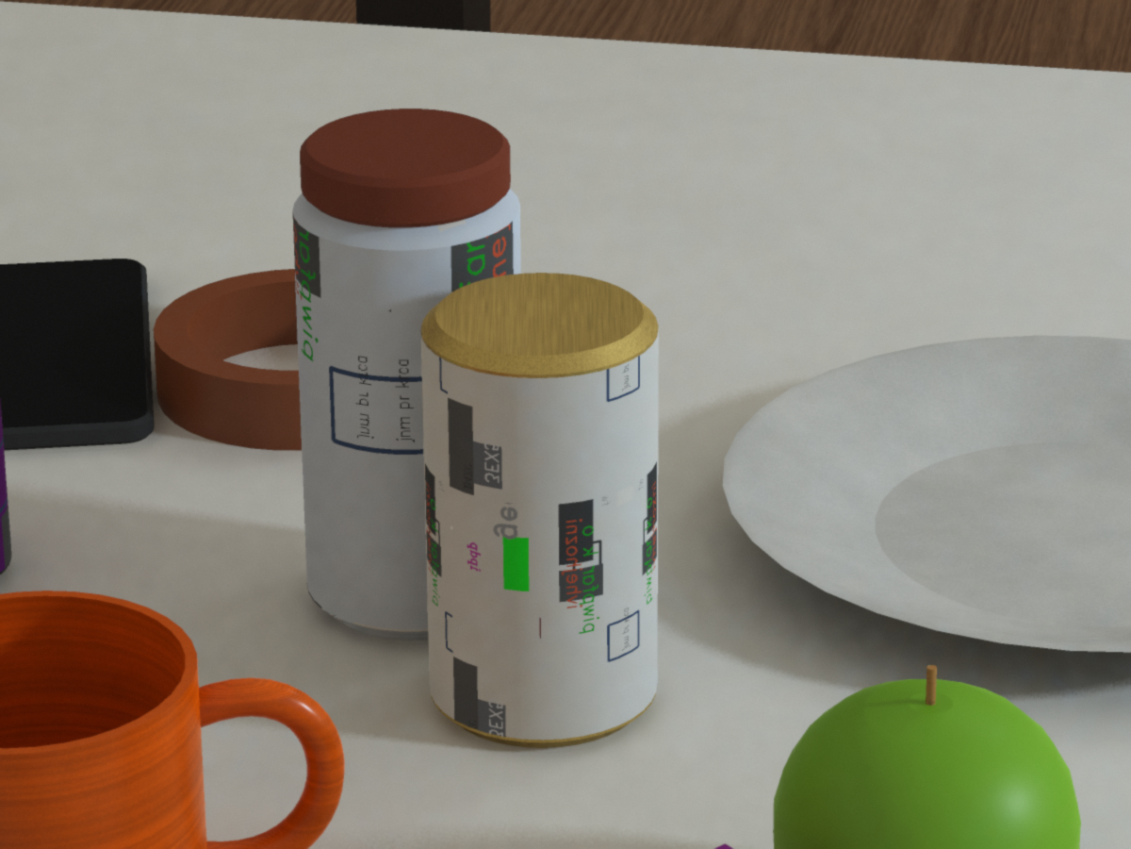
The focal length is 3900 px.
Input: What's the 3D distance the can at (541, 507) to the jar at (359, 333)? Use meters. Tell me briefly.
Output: ~0.09 m
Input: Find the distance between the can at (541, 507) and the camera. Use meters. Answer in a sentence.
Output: That's 1.07 m.
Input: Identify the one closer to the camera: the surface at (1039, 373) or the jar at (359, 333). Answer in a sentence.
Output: The jar at (359, 333) is nearer the lens.
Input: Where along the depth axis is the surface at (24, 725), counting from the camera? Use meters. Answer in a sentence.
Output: The camera is 1.03 m from the surface at (24, 725).
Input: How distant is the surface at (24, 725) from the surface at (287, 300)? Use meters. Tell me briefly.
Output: Around 0.35 m, point to point.
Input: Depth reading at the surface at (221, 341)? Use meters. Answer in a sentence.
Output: The depth is 1.35 m.
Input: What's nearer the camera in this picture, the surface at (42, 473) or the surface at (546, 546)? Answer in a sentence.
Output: The surface at (546, 546) is the nearer one.
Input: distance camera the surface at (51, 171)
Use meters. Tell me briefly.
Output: Around 1.52 m.
